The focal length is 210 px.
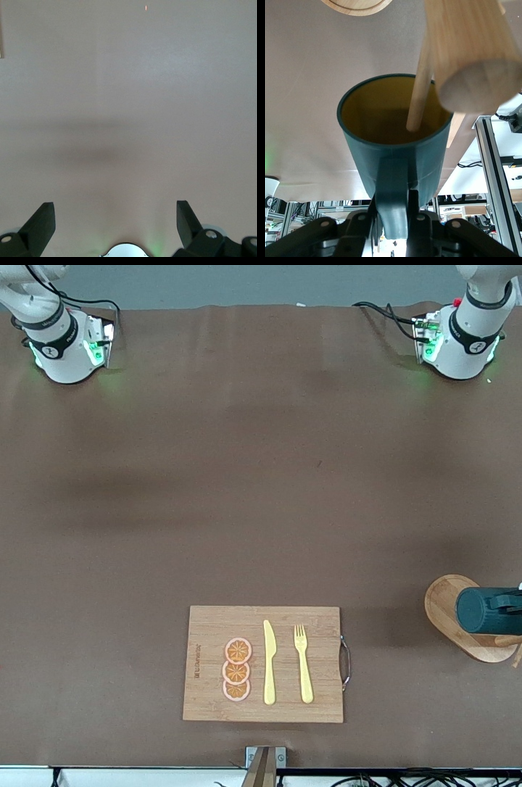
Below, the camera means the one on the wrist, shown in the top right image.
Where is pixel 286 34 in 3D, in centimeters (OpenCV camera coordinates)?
(-18.3, -16.1, 37.0)

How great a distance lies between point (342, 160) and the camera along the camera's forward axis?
91.4cm

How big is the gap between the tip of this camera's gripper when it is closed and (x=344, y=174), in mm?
966

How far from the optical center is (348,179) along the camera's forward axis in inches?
46.19

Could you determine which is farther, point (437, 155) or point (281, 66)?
point (281, 66)

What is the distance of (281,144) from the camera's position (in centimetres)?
75.5

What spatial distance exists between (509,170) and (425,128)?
1.153 m

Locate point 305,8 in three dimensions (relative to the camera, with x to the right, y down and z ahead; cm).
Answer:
(-13.6, -18.5, 33.0)

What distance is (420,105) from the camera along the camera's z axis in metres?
0.137

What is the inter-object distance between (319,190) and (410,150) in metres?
1.429

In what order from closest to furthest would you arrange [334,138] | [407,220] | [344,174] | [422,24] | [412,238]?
[412,238] → [407,220] → [422,24] → [334,138] → [344,174]

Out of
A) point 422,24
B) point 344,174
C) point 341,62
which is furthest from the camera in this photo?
point 344,174

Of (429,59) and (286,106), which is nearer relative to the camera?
(429,59)

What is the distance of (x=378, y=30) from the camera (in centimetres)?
36.1

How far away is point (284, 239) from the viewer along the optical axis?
101 mm

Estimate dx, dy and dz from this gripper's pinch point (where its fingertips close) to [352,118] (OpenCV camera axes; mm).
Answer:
(-34, -72, 0)

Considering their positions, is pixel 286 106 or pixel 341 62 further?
pixel 286 106

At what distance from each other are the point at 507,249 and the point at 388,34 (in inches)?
14.26

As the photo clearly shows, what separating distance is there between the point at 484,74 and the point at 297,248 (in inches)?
4.10

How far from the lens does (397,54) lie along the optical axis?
1.333 ft

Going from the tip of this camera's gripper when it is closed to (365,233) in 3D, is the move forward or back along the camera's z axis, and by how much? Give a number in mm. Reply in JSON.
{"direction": "back", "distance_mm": 62}

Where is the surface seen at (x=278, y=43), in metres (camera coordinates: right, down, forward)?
(-0.205, -0.152, 0.386)

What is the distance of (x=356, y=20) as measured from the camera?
1.138 ft

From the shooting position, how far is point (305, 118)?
613 mm

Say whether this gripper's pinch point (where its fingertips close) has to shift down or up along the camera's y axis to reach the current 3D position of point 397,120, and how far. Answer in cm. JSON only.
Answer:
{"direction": "up", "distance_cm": 7.2}

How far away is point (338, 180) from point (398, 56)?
0.934 metres

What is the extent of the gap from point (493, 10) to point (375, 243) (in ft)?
0.438
